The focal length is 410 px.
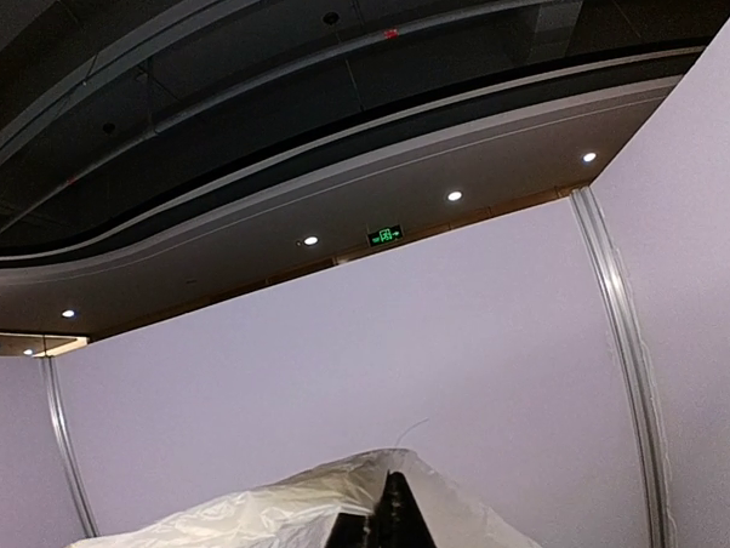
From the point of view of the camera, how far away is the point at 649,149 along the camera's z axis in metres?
0.390

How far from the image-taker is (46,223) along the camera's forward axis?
268.5 cm

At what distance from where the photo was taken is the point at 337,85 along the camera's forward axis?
8.380 feet

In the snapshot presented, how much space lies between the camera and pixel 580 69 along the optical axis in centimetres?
202.8

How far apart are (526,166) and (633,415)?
10.032 ft

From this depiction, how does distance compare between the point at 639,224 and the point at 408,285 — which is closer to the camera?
the point at 639,224

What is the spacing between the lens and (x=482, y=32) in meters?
2.453

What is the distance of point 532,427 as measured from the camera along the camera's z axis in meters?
0.584

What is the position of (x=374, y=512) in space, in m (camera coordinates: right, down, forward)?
(0.002, 0.050, 0.077)

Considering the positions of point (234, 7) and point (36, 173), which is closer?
point (234, 7)

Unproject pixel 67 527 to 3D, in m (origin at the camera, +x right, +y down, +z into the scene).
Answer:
(-0.706, 0.600, 0.664)

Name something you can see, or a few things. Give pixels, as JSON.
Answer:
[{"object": "bag", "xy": [258, 520]}]

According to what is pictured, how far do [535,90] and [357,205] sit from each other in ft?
5.275

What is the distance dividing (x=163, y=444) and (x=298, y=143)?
74.74 inches

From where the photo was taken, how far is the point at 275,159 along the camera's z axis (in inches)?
90.45

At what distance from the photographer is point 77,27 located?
160.6 cm

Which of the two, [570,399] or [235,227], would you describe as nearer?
[570,399]

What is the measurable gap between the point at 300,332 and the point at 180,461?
373 millimetres
